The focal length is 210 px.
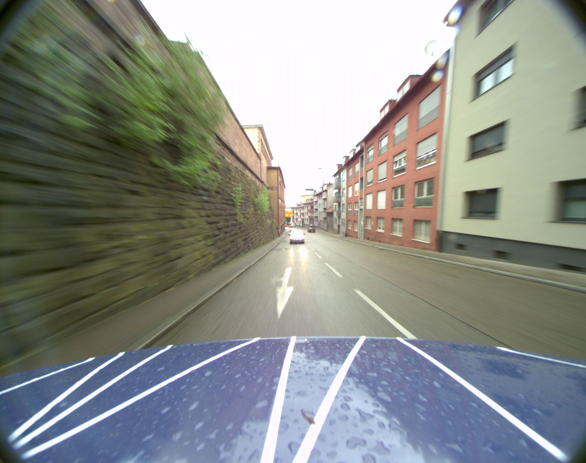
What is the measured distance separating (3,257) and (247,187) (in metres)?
16.0

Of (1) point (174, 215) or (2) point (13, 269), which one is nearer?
(2) point (13, 269)

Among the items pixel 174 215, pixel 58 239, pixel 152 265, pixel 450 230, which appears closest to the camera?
pixel 58 239

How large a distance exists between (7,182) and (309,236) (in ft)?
130

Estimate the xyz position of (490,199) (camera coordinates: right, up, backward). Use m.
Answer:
(8.91, 1.53, -9.34)

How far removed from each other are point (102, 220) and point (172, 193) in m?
2.63

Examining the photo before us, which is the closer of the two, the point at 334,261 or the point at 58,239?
the point at 58,239

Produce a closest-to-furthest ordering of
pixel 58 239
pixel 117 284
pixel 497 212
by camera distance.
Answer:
pixel 58 239, pixel 117 284, pixel 497 212

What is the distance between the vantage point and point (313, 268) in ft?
31.0

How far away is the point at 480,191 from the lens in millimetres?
9487

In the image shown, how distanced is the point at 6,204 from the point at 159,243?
8.95 feet

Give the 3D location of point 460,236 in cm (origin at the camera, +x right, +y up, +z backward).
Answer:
(869, -12, -1074)

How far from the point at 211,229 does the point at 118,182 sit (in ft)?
14.3

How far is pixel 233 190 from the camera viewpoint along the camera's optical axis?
13.1 meters

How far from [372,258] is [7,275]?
12.5 meters

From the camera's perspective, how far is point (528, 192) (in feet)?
24.7

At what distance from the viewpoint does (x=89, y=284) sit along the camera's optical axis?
330cm

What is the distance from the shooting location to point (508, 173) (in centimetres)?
825

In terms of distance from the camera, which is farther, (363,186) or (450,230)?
(363,186)

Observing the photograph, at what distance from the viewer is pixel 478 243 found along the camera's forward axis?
32.0 ft

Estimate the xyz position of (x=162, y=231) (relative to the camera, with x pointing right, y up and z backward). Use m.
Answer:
(-3.45, 0.07, -5.40)

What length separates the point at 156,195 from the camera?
5418mm

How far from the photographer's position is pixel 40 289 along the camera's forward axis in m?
2.69
